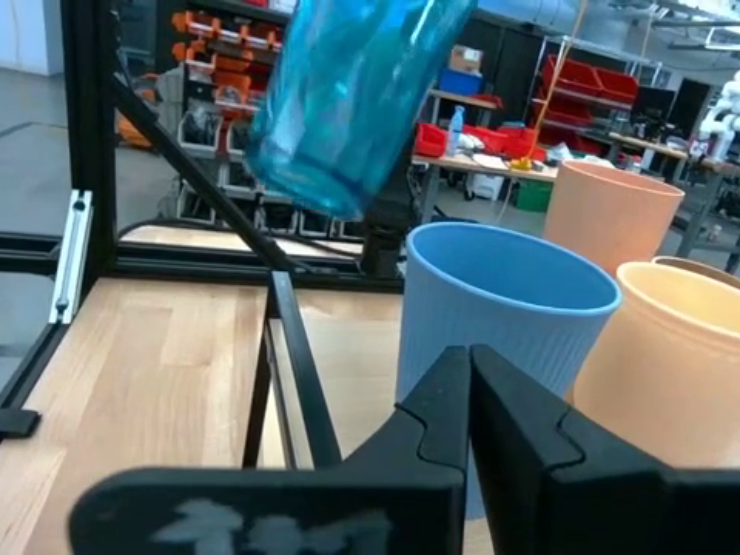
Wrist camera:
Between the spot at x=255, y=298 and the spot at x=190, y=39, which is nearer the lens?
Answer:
Going with the spot at x=255, y=298.
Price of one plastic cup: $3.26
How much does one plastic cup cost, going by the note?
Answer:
One plastic cup costs $3.26.
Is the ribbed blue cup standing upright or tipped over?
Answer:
Standing upright
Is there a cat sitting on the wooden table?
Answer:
No, there isn't.
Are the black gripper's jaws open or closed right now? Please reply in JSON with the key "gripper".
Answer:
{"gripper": "closed"}
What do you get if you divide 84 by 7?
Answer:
12
